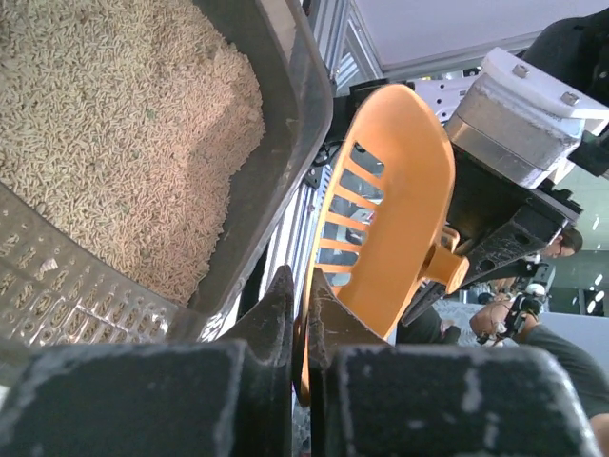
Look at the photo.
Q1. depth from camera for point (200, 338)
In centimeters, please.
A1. Approximately 26.5 centimeters.

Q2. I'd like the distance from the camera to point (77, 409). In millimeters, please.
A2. Approximately 31 millimeters.

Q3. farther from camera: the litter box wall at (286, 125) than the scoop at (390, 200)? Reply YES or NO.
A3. YES.

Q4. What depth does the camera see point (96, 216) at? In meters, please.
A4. Approximately 0.262 meters.

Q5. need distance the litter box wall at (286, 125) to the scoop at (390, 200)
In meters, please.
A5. Approximately 0.268 meters.

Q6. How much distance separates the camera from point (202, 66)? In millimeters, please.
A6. Approximately 348 millimeters.

